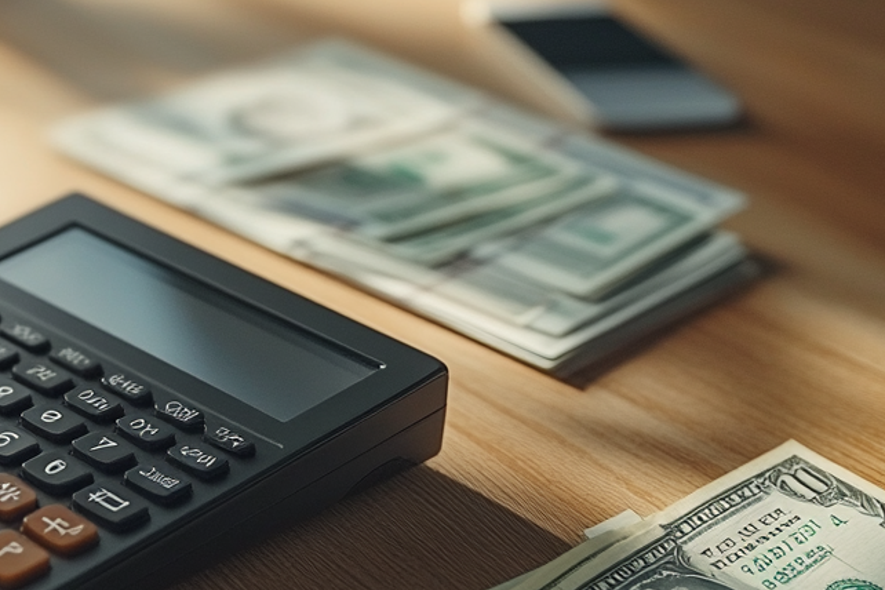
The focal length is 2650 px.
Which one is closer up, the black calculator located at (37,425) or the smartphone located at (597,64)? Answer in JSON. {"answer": "black calculator"}
